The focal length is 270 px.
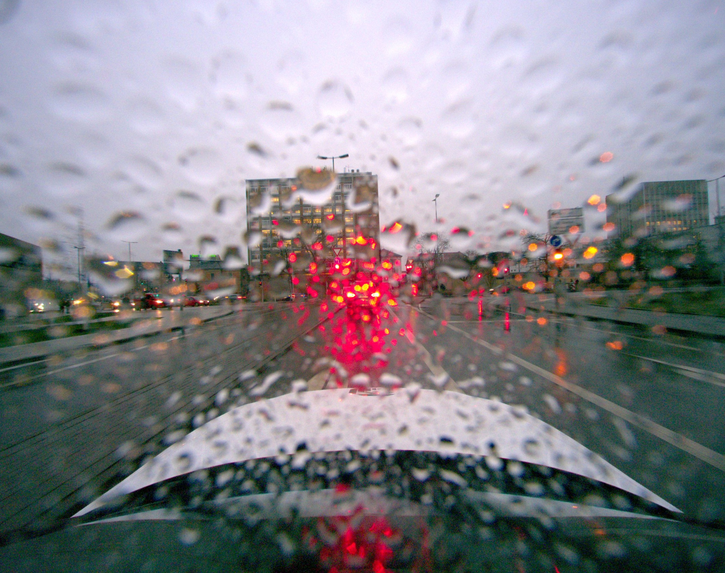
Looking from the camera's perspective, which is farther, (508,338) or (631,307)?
(631,307)

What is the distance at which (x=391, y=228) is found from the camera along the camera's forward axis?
82.4 ft

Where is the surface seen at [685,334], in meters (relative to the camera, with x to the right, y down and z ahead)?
(9.07, 1.40, 7.75)

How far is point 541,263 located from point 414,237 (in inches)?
464

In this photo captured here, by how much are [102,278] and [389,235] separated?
75876mm

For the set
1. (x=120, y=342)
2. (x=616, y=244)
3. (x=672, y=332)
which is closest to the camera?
(x=672, y=332)

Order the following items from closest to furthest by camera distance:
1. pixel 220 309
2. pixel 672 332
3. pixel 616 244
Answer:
pixel 672 332
pixel 616 244
pixel 220 309

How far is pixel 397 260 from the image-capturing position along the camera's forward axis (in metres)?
22.3

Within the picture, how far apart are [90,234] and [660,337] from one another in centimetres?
2236

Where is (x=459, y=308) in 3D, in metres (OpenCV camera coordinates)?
(7.21, 1.85, 21.28)

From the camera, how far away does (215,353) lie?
6.18m

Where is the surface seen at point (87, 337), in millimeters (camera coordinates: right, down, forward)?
(-10684, 1982, 10367)

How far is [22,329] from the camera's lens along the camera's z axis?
16419mm

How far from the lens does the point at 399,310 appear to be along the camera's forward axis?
73.0ft

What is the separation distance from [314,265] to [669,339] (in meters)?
19.8

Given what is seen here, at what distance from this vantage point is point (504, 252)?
50.9 ft

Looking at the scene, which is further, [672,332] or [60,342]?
[60,342]

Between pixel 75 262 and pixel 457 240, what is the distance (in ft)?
73.8

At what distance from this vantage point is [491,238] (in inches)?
623

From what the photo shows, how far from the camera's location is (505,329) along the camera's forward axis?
29.2 feet

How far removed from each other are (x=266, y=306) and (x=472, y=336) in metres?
34.4

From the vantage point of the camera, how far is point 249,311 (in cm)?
6622

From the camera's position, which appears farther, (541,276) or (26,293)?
(26,293)
